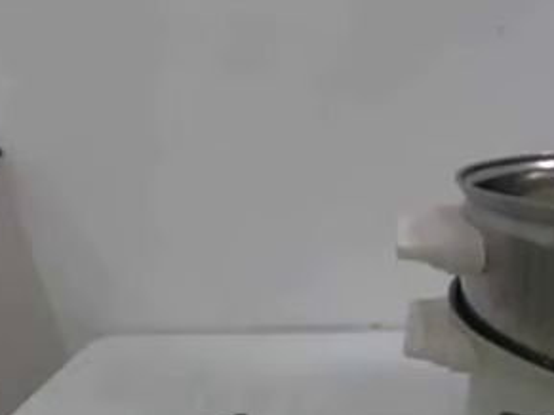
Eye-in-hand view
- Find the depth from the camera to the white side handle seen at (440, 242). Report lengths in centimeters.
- Roughly 32.1cm.
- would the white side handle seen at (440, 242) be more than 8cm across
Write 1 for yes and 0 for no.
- 0
